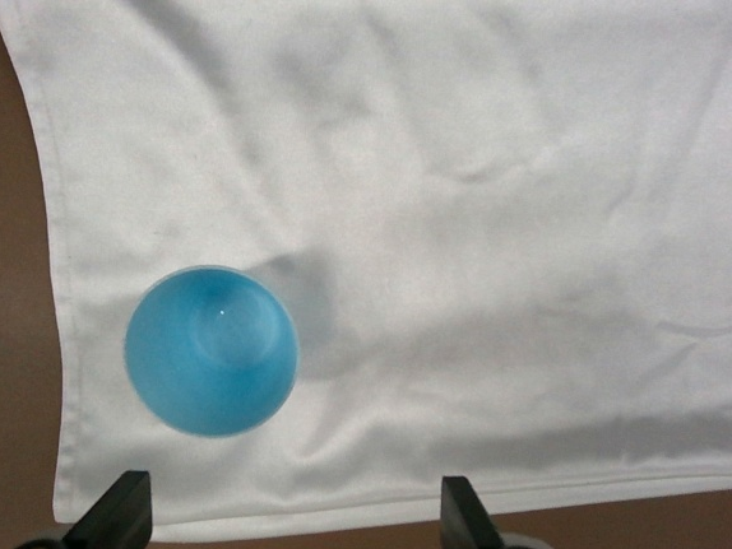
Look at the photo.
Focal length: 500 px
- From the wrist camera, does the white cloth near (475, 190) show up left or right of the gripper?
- right
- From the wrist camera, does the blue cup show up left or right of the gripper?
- left
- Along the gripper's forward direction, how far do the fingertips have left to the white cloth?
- about 14.2 centimeters
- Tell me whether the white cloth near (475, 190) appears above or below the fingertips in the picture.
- above
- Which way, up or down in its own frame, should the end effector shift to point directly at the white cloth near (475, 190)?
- up
